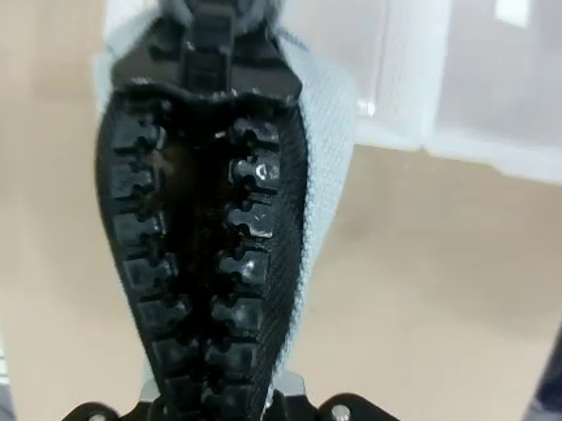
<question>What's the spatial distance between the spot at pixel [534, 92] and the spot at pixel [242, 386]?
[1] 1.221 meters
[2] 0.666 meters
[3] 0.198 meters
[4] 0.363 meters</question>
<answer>[4]</answer>
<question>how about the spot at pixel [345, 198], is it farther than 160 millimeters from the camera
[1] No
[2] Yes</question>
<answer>[2]</answer>
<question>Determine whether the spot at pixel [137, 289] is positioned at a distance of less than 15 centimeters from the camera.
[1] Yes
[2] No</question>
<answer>[1]</answer>
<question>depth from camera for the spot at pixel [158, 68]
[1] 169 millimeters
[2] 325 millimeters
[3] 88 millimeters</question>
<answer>[3]</answer>
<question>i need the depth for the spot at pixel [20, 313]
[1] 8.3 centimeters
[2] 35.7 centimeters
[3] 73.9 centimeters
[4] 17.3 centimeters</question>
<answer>[2]</answer>
